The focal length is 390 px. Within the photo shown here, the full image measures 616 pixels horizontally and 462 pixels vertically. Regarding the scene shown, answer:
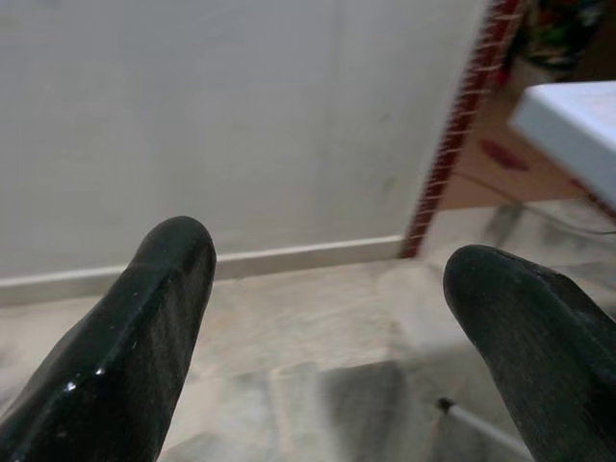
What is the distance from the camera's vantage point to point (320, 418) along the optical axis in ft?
2.70

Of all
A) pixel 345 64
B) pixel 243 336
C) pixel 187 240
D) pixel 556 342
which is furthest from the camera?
pixel 243 336

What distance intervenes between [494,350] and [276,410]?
831 mm

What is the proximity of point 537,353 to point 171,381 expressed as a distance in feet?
0.22

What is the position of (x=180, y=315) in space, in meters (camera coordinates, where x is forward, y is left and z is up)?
(0.076, 0.025, -0.017)

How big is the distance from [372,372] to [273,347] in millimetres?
236

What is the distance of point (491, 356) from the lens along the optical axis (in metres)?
0.09

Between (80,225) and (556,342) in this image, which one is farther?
(80,225)

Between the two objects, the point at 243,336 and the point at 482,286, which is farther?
the point at 243,336

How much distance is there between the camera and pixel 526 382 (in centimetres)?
7.3

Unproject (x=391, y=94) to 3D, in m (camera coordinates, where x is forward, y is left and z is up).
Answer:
(0.822, -0.173, 0.286)

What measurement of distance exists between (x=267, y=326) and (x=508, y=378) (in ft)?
2.98

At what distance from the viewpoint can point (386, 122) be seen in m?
0.86

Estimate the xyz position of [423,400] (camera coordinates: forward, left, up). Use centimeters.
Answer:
(85.9, -25.4, -37.9)

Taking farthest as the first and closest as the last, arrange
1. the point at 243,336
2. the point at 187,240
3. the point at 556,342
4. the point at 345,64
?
the point at 243,336
the point at 345,64
the point at 187,240
the point at 556,342

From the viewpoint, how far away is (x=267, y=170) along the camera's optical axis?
0.86 meters

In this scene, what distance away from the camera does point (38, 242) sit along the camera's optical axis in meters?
0.83

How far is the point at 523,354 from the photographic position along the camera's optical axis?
0.07 m

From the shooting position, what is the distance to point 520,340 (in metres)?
0.07

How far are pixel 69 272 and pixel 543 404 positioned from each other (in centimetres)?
102.8

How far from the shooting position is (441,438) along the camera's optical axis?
2.675 feet

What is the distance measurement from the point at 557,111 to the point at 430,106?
518 mm

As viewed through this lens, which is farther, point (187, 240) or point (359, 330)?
point (359, 330)
